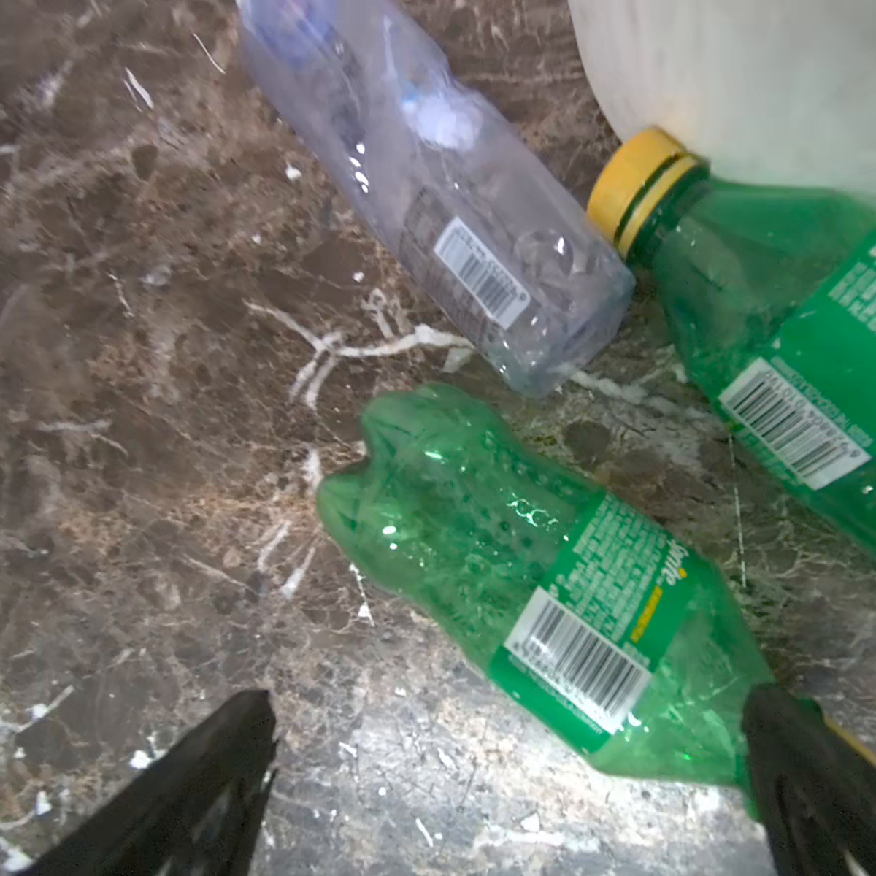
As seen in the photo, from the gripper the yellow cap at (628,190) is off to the right.
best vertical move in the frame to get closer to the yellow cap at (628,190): up
